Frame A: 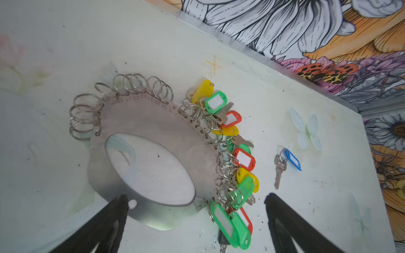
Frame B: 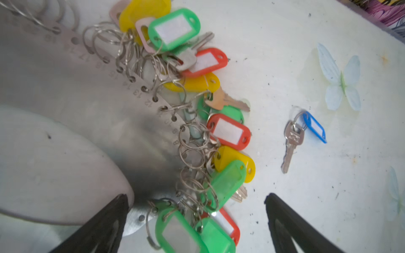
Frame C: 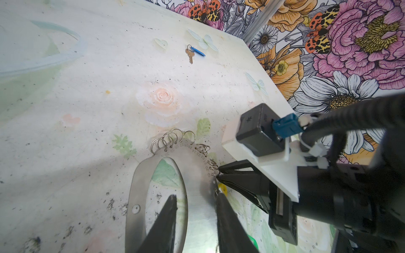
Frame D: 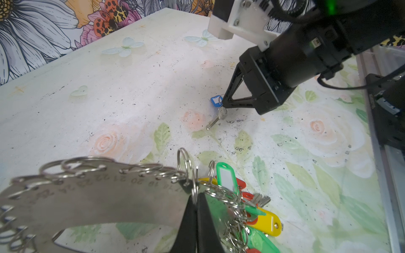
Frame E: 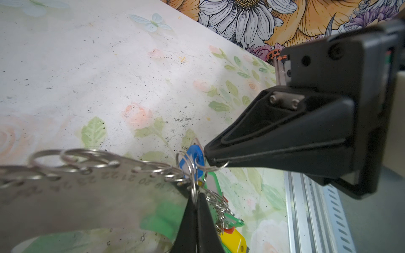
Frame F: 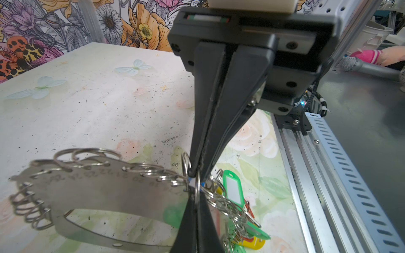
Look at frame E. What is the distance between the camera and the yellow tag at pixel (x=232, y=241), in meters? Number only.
0.164
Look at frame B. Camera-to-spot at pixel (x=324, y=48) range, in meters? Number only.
0.191
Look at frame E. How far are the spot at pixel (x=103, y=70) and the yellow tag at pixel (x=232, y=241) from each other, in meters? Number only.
0.316
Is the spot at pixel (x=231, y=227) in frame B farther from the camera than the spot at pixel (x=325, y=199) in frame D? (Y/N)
N
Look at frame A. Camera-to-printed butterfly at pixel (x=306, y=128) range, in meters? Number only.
0.314
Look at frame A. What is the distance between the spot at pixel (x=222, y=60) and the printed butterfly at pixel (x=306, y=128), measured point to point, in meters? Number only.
0.238
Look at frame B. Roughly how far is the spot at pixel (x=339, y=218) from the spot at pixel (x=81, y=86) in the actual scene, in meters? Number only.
0.310
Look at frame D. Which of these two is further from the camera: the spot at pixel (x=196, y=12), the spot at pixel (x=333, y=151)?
spot at pixel (x=196, y=12)
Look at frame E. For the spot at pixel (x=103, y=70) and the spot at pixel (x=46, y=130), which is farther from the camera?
spot at pixel (x=103, y=70)
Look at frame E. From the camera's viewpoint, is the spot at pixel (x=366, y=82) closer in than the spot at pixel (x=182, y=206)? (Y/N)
Y
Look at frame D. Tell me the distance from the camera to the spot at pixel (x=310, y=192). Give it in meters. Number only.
0.192
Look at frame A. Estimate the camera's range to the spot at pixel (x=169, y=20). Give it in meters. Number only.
0.218
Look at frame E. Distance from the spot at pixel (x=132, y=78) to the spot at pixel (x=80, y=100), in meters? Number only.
0.092
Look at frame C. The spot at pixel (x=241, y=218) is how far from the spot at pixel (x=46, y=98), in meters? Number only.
0.305
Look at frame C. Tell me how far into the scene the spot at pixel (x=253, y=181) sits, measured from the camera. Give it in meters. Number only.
0.168
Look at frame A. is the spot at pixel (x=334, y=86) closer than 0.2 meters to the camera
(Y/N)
N
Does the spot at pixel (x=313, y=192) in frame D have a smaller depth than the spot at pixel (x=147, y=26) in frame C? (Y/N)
Y
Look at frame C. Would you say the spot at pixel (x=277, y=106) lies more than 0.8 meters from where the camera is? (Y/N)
N
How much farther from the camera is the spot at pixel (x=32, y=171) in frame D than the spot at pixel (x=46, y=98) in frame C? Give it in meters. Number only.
0.040
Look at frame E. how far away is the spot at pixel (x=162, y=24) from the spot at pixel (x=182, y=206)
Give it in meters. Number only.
0.470
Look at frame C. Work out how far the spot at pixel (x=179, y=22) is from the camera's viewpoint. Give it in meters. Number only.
0.448
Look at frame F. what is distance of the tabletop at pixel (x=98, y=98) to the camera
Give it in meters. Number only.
0.356
